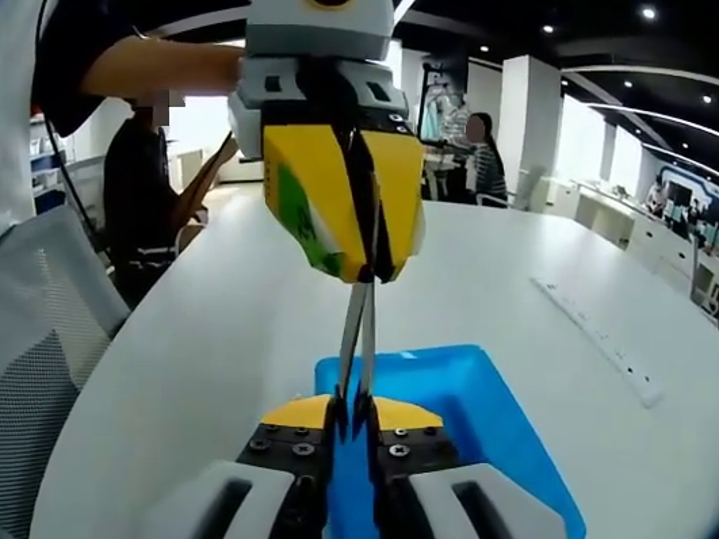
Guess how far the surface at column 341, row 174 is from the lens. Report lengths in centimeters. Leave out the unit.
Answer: 7.0
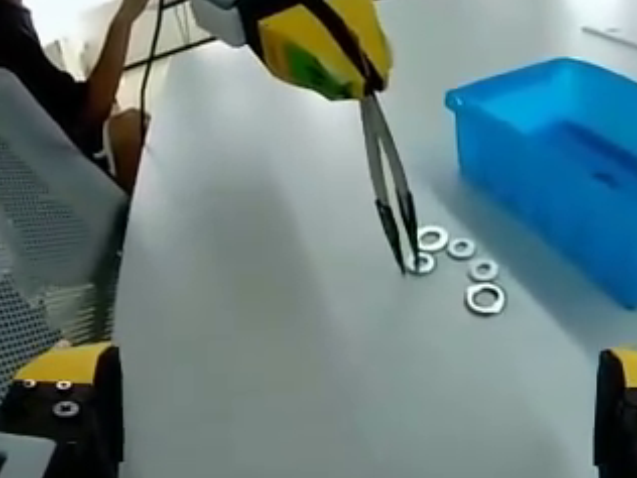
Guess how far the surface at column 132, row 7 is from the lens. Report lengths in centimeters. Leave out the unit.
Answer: 70.4
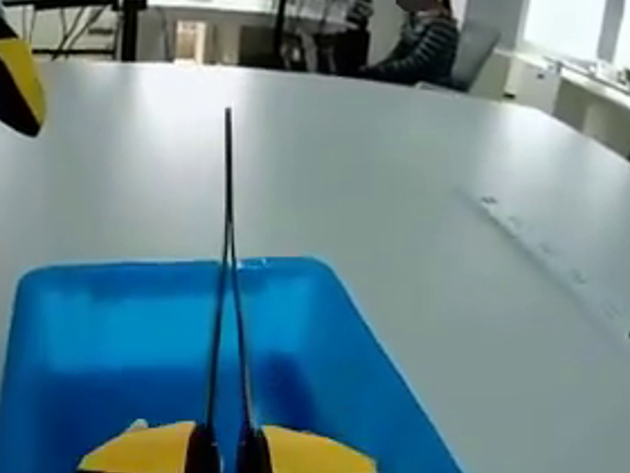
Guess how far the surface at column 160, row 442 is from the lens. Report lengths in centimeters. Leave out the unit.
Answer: 9.5
